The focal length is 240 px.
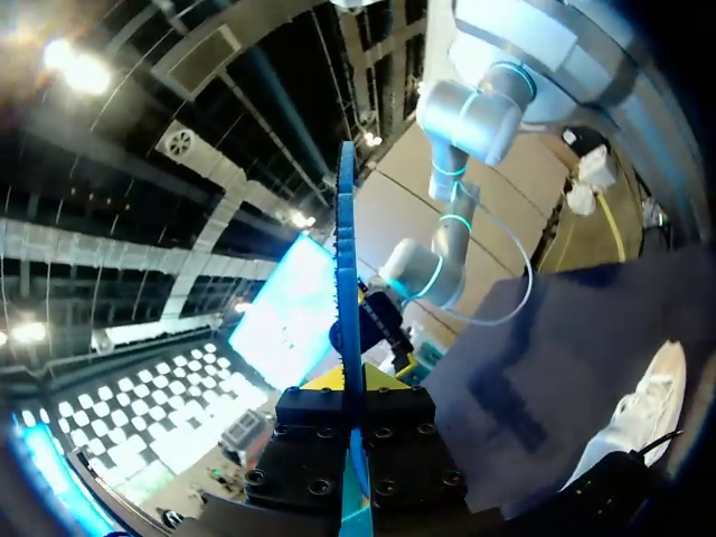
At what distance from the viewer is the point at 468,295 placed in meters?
2.089

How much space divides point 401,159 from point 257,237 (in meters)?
5.787

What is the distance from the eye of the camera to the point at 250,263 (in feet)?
22.732

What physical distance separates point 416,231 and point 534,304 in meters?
1.620

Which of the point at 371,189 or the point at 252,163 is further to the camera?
the point at 252,163

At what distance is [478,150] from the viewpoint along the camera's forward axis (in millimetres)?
325

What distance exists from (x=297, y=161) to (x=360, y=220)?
16.552 feet

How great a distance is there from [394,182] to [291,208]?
5535 mm

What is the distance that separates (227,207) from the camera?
493.6 cm

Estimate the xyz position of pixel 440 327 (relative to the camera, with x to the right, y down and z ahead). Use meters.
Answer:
(0.827, 0.518, 2.176)

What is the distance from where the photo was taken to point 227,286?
6.787 m

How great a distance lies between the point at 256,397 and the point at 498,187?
7849 millimetres

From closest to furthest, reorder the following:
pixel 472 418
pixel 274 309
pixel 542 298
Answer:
pixel 472 418
pixel 542 298
pixel 274 309

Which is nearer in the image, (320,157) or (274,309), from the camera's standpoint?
(274,309)

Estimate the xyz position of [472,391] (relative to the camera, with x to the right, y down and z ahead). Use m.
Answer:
(0.349, 0.348, 0.582)

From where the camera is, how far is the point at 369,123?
6.603m

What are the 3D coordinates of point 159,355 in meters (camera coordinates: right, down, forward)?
(-6.325, 2.607, 5.326)

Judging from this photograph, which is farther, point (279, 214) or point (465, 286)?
point (279, 214)

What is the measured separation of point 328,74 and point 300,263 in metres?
5.423

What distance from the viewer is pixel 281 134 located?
5.057 metres

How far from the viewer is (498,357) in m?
0.583

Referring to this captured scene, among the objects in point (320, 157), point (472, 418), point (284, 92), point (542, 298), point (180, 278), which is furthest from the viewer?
point (320, 157)

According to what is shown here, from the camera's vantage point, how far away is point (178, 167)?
3.562 meters
